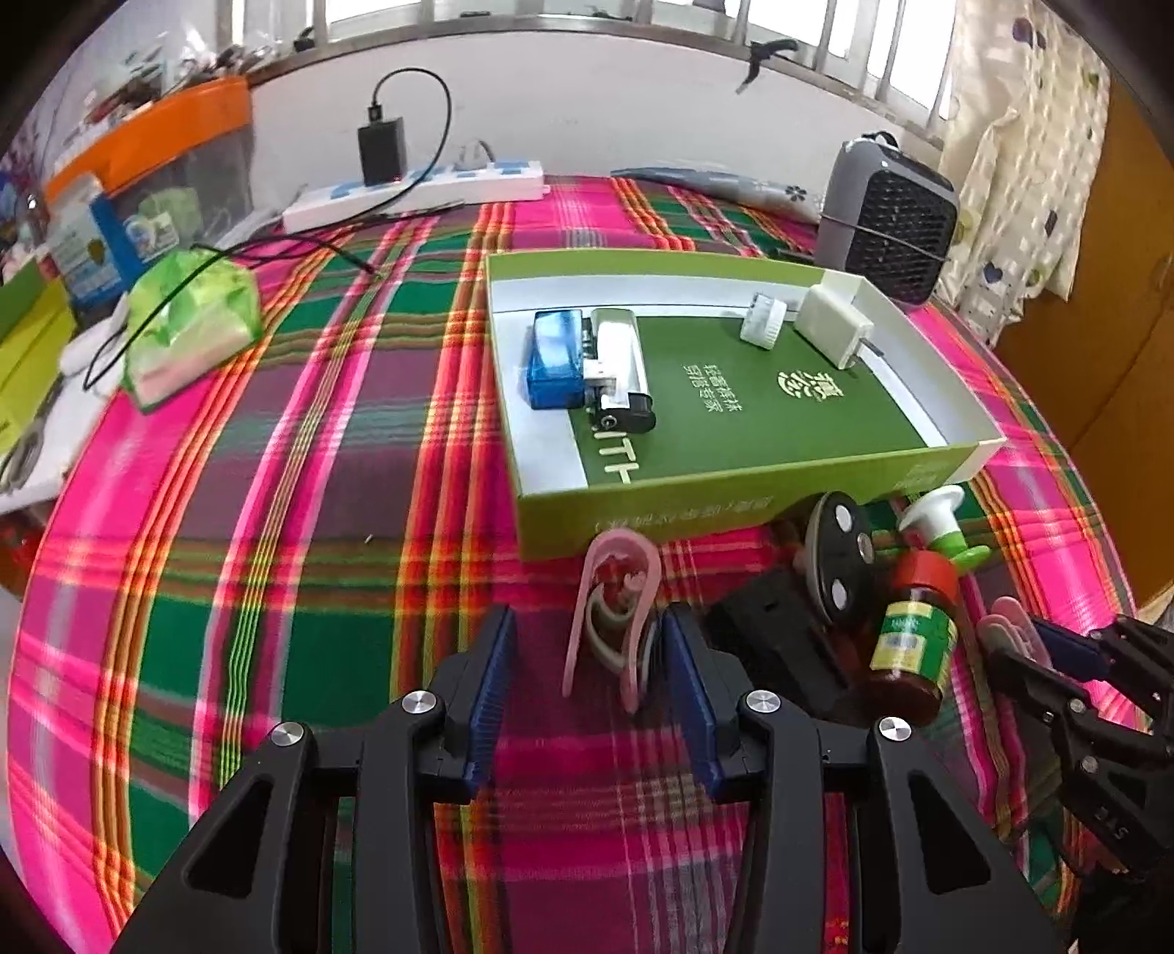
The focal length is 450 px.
1. To get the small white cylinder to the black plastic block near <778, 639>, which way does it have to go in the frame: down or up?
A. up B. down
B.
2. Would getting the black plastic block near <778, 639> to the white charger plug involve moving it closer to the camera or farther from the camera?
A. farther B. closer
A.
3. Horizontally in the photo, is the path from the blue rectangular case near <555, 357> to the small white cylinder to the right or to the left?
A. left B. right
B.
4. How must the white charger plug near <833, 323> translate in the camera frame (left/right, up/down, forward/back) to arrive where the blue rectangular case near <555, 357> is?
A. right: 15 cm / up: 4 cm / back: 3 cm B. left: 15 cm / up: 4 cm / back: 3 cm C. right: 15 cm / down: 4 cm / back: 3 cm D. left: 15 cm / down: 4 cm / back: 3 cm
D.
5. Compared to the black plastic block near <778, 639>, is the blue rectangular case near <555, 357> more to the left or to the right in this photo?
A. left B. right
A.
6. To end up at the small white cylinder, does the black plastic block near <778, 639> have to move farther from the camera or closer to it?
A. closer B. farther
B.
7. Does the blue rectangular case near <555, 357> have a width smaller than 1 cm?
A. No B. Yes
A.
